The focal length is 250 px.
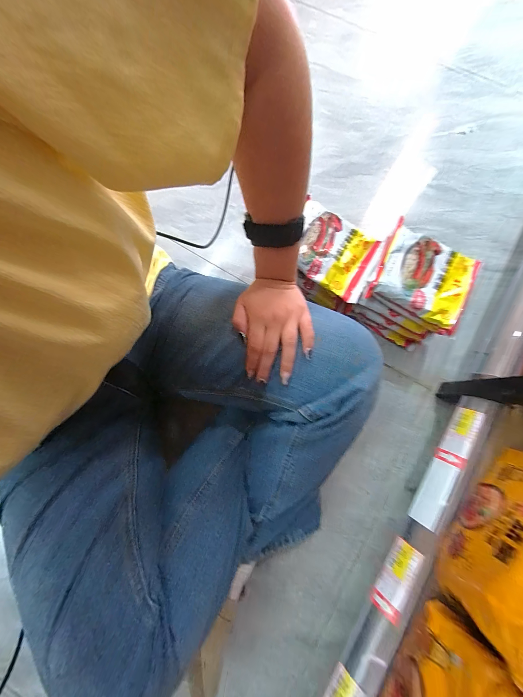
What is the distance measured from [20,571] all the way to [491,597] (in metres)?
0.496

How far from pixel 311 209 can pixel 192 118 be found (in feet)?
1.070

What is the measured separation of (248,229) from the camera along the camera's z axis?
301mm

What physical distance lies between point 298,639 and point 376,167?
964 millimetres

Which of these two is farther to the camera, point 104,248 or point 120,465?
point 120,465

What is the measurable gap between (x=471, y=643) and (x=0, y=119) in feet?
1.849

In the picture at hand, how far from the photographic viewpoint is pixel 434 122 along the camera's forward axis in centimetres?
64.4

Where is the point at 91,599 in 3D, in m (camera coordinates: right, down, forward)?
(-0.173, 0.255, 0.258)

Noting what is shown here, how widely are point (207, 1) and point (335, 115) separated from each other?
0.685 meters

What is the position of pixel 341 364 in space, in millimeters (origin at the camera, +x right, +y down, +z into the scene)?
(94, 19, 299)

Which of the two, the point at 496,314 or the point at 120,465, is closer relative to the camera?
the point at 120,465

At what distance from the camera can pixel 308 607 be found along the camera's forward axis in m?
0.436

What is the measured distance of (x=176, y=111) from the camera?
158 mm

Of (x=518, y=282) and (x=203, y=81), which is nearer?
(x=203, y=81)

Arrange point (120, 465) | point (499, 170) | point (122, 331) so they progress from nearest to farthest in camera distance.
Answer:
1. point (122, 331)
2. point (120, 465)
3. point (499, 170)

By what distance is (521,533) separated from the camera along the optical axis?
27.0cm

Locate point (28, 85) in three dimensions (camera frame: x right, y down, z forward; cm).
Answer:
(-10.0, -11.3, 10.9)

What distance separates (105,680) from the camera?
24.0cm

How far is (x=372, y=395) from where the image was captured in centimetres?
31.1

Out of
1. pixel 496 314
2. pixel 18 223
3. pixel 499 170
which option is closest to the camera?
pixel 18 223

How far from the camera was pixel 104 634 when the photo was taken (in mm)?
248

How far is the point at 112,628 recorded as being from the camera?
0.820 feet

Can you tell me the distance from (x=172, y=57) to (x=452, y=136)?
0.807 metres
